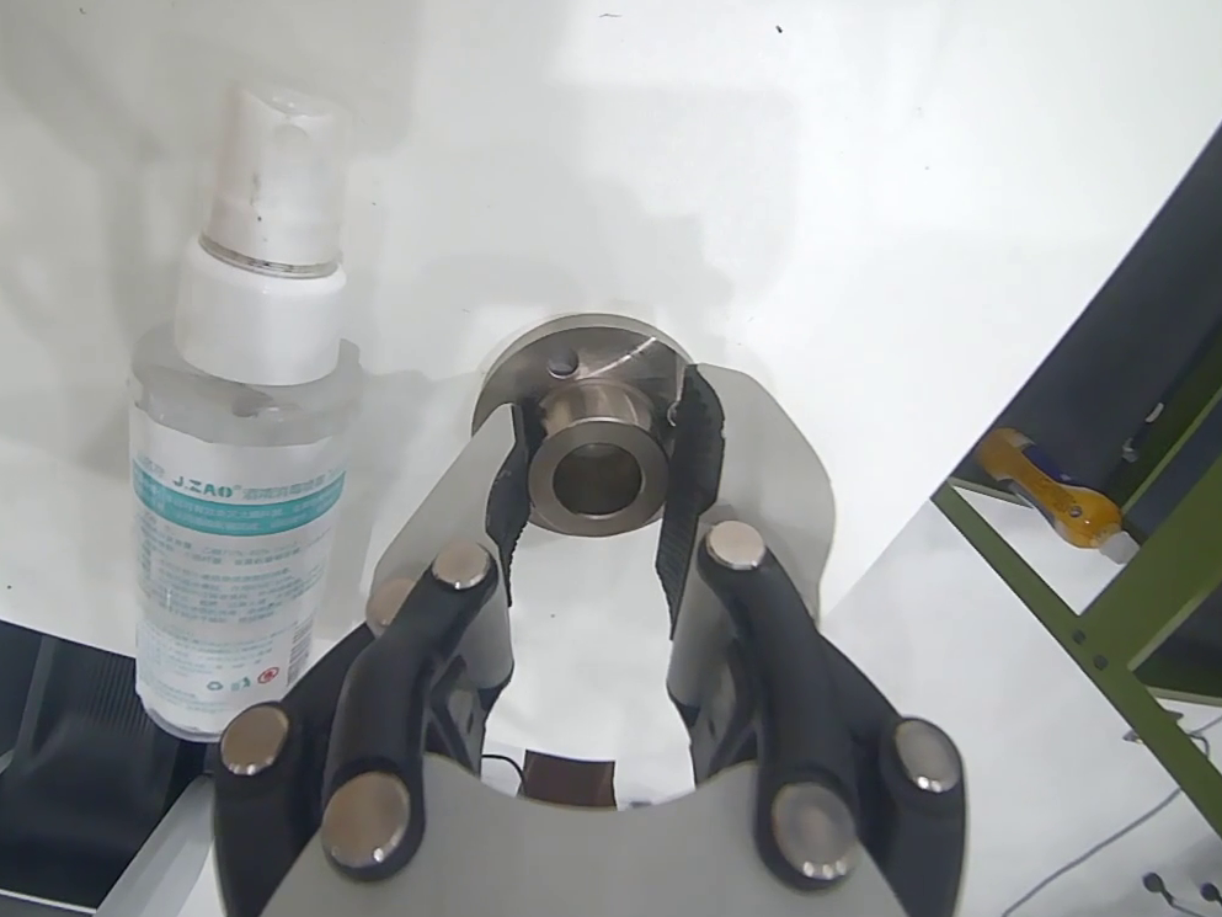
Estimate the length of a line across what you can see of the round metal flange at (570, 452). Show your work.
Actual size ≈ 4.6 cm
Edges: (557, 531), (593, 315)
Size in the image = √((593 - 557)² + (531 - 315)²) = 219 px
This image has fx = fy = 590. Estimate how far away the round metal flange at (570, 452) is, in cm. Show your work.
Depth = focal length × actual size / size in the image = 590 × 4.6 / 219 = 12.4 cm
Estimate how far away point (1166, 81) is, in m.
0.11
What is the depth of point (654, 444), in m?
0.11
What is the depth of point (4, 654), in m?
0.52
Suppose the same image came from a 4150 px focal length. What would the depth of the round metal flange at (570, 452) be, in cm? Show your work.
Depth = focal length × actual size / size in the image = 4150 × 4.6 / 219 = 87.2 cm
